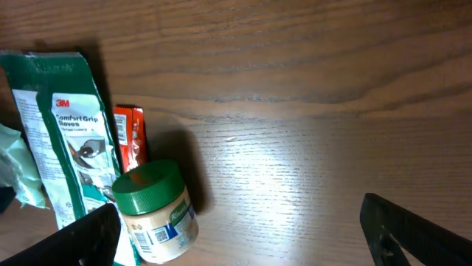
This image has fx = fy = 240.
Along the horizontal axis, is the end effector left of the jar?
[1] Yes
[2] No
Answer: [2]
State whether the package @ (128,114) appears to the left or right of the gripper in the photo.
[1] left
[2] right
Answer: [1]
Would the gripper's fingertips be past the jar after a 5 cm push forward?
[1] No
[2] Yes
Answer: [1]
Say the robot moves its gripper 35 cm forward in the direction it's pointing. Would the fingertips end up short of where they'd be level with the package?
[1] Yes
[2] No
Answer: [2]
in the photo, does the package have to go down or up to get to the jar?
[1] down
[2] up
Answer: [1]
